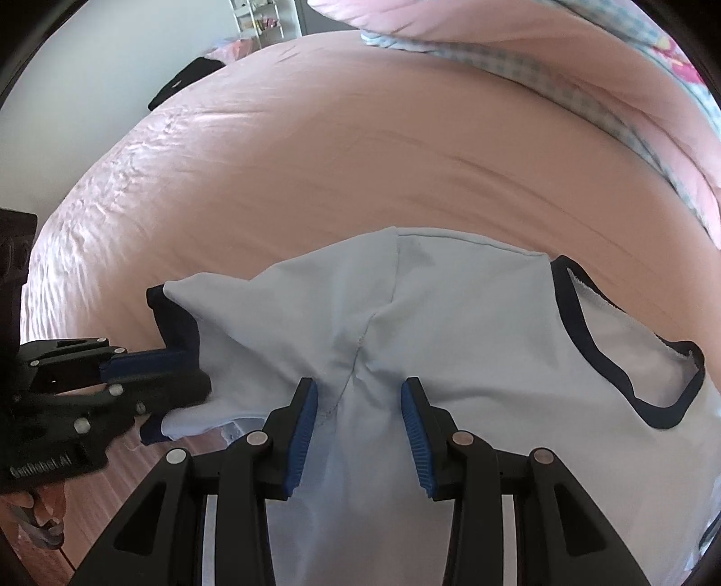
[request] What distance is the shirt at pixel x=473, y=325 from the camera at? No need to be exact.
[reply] 0.14 meters
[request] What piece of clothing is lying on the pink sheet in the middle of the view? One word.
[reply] Shirt
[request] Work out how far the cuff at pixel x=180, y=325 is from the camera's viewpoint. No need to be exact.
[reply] 0.14 meters
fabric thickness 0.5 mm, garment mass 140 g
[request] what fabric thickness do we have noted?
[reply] The fabric thickness is noted as 0.5 mm.
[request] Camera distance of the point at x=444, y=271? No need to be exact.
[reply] 0.15 meters
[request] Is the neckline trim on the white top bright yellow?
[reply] No, the neckline trim is dark, close to black or navy.
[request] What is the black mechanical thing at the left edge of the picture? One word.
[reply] Gripper
